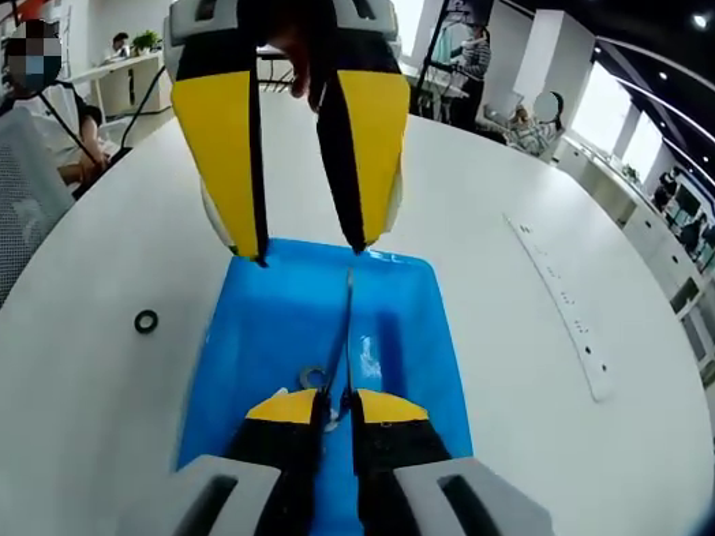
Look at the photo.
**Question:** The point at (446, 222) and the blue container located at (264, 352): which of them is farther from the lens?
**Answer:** It would be the point at (446, 222).

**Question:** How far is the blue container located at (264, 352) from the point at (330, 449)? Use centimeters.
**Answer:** approx 7.2 cm

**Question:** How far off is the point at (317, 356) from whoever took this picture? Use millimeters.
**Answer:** I'd estimate 175 mm.

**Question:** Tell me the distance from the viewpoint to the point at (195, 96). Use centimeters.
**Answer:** 5.3 cm.

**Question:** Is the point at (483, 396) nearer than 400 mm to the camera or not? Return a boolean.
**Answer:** true

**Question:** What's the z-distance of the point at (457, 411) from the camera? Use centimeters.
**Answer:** 11.9 cm, roughly.

